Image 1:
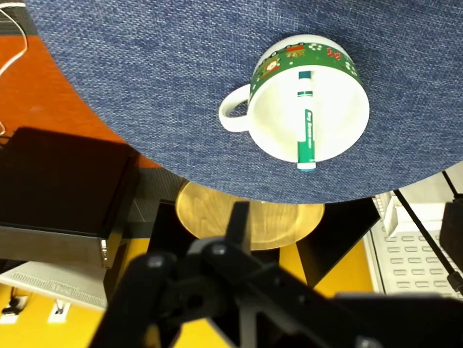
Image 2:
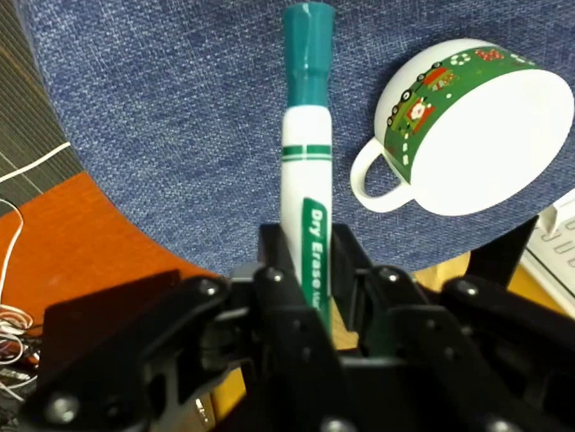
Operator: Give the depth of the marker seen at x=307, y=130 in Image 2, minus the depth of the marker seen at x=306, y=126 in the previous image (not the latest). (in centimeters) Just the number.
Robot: -21.3
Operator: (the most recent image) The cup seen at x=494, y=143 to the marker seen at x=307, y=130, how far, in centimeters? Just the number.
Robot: 24.8
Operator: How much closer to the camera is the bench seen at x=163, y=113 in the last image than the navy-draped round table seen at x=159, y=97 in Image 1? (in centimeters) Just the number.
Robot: 6.9
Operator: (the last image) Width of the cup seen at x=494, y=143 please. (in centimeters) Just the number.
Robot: 13.5
